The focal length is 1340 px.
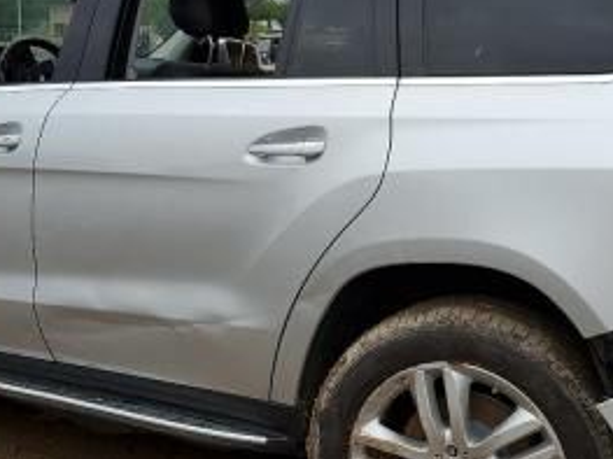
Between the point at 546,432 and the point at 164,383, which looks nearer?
the point at 546,432

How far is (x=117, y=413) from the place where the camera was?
385 centimetres

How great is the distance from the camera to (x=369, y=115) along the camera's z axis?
3321 mm

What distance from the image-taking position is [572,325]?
3060mm

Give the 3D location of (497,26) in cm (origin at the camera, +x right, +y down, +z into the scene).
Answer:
(47, -49, 324)

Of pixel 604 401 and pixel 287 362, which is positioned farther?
pixel 287 362

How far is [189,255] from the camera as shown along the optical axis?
144 inches

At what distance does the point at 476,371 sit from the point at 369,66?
0.83 meters

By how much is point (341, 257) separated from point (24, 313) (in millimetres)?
1227

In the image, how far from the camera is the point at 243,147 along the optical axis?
3510 mm

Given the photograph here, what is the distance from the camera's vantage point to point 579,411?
3012 mm

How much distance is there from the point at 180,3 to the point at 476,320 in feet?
5.09

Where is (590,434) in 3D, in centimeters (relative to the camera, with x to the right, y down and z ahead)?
(64, 46, 300)

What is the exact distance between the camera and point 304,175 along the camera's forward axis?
3400 mm

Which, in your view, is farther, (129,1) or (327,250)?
(129,1)

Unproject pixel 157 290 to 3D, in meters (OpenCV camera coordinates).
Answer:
(-0.41, 0.17, 3.76)

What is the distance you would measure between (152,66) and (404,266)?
117cm

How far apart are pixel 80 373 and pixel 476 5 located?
5.44 ft

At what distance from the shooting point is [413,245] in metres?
3.20

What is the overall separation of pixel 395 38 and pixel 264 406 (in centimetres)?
105

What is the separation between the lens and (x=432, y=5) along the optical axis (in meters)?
3.37
